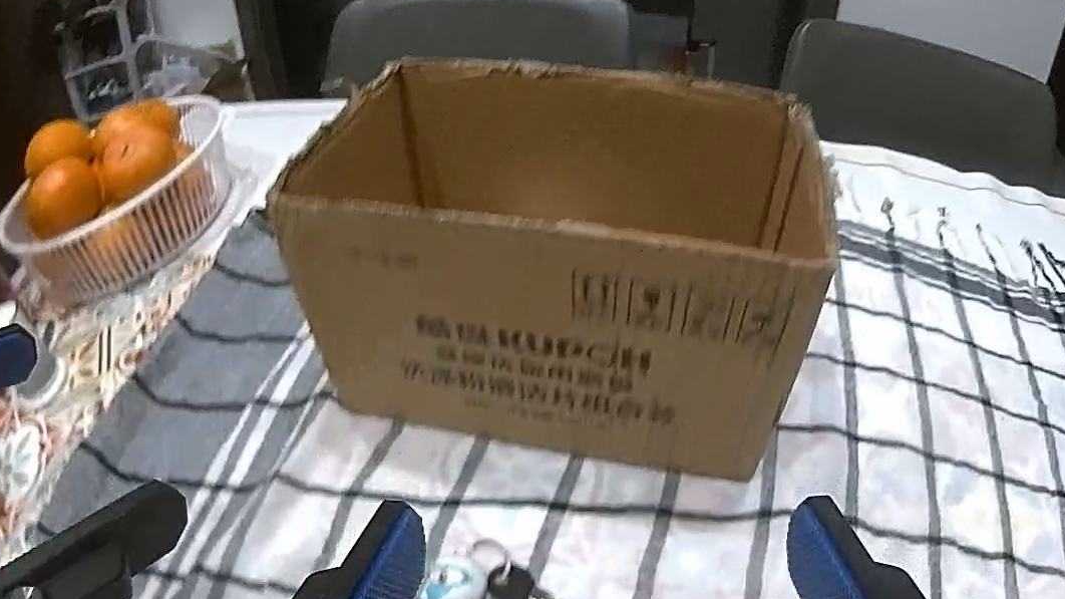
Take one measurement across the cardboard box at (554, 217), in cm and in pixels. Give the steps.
True size ≈ 20.1 cm
Edges: (519, 442), (578, 69)
Size in the image = √((578 - 519)² + (442 - 69)²) = 378 px
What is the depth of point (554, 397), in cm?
28.2
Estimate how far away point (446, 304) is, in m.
0.248
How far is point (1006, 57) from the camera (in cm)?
114.0
